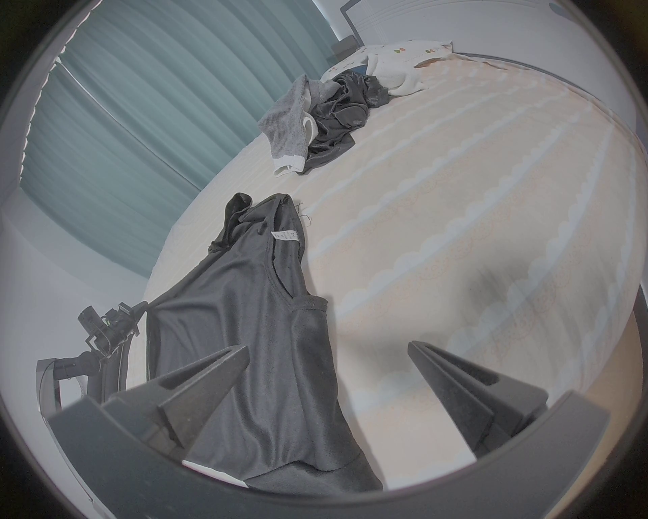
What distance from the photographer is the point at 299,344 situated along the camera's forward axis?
0.133m

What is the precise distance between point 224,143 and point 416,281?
167.3 cm

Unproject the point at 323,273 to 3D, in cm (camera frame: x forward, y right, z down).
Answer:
(18.5, 0.0, 1.5)

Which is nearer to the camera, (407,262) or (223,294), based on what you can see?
(407,262)

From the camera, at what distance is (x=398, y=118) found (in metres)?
0.263

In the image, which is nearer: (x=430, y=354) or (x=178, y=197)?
(x=430, y=354)

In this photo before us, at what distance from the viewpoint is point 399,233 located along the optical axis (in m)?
0.161

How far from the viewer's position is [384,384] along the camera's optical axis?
4.29 inches

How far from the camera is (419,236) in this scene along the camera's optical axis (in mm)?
149

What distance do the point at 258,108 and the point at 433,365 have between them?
5.468 feet

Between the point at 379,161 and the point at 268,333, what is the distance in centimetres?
26.8

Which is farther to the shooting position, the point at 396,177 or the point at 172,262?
the point at 172,262

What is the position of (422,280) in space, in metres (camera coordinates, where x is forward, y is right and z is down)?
(0.131, 0.081, 0.017)

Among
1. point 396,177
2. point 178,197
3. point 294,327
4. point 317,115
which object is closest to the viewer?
point 294,327

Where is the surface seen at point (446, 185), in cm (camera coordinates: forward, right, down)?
(15.5, 13.1, -7.9)

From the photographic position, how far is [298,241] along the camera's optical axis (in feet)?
0.699

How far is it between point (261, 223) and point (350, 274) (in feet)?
0.650

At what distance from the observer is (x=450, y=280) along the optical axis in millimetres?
119

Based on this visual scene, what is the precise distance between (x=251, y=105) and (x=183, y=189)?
95.5cm

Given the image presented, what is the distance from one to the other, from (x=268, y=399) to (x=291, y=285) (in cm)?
12.4

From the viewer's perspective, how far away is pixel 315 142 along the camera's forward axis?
0.960 feet

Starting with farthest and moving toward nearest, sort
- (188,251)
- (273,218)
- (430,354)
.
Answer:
(188,251)
(273,218)
(430,354)

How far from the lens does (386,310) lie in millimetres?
136
